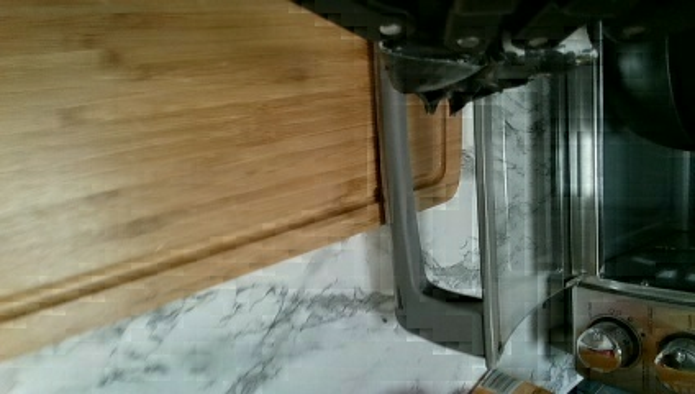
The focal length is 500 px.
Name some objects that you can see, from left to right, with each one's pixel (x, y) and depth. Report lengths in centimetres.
- wooden cutting board: [153, 153], 22.9 cm
- black pan: [649, 86], 36.9 cm

